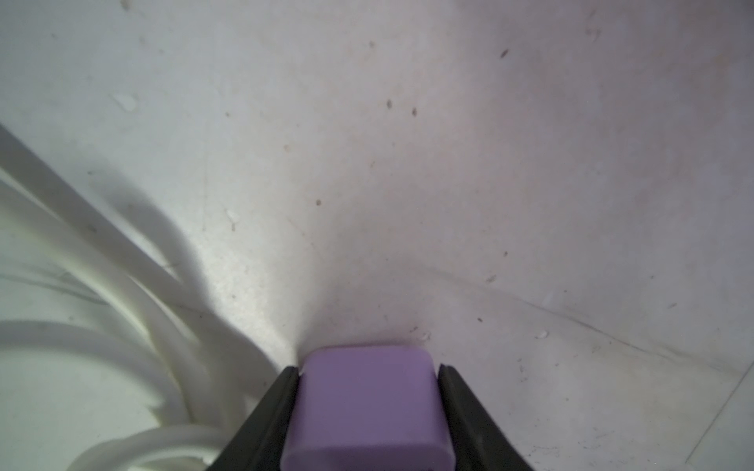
Right now, the purple power strip is 20 mm from the gripper tips.
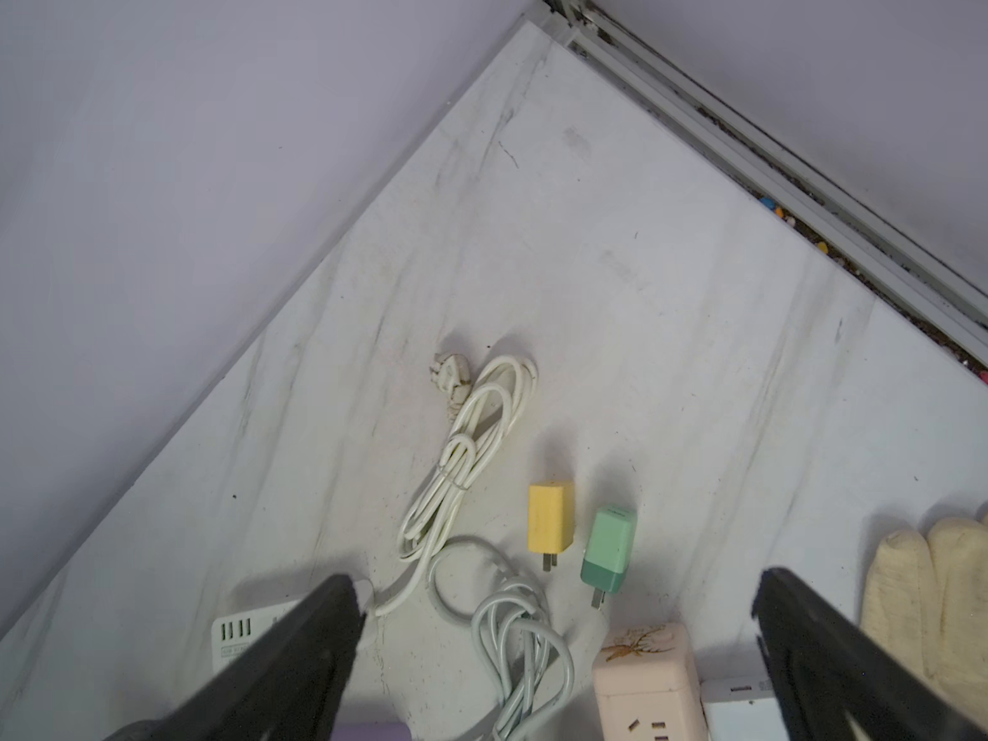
Right now, the yellow plug at (550, 496) is 211 mm from the gripper tips.
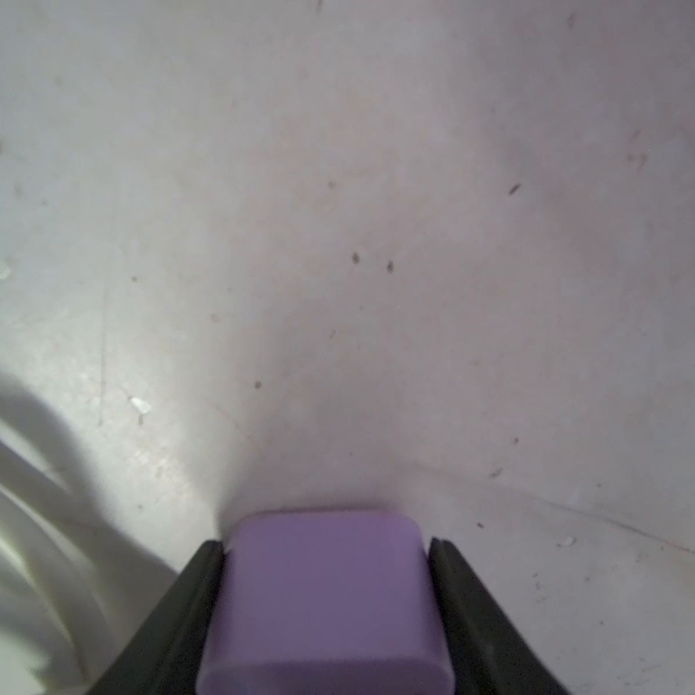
Right now, the purple block is 20 mm from the gripper tips.
